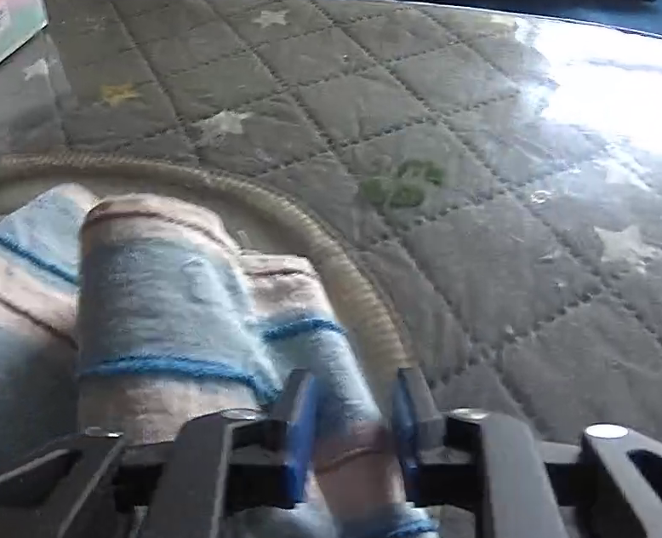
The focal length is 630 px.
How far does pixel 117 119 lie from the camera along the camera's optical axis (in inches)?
11.55

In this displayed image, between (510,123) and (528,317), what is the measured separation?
0.11 meters

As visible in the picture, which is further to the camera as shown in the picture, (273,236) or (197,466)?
(273,236)

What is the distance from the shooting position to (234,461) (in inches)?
3.49

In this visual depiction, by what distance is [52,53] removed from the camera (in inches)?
14.19

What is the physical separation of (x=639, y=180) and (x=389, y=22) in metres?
0.18

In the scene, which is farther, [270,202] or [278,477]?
[270,202]

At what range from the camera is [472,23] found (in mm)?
338

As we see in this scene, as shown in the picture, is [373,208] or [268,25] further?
[268,25]

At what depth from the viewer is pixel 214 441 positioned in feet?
0.28

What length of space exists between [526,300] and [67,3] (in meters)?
0.41

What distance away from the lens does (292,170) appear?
25.2cm

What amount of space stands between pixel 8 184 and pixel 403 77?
0.20 m

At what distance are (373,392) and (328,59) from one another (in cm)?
20.2

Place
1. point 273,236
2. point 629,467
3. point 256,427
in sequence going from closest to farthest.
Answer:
point 629,467
point 256,427
point 273,236

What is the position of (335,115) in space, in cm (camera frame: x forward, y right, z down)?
(27.8, 0.2, -6.9)

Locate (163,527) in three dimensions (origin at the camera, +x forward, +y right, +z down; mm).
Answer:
(66, -19, 29)

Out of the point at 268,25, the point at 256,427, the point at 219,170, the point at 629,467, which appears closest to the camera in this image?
the point at 629,467

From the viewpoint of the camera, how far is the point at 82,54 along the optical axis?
352mm

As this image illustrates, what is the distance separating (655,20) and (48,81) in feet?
3.70

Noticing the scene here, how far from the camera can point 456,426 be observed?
97 millimetres

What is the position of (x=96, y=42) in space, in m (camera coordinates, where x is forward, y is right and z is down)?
(0.363, -0.150, -0.142)

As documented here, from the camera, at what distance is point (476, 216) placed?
8.88 inches
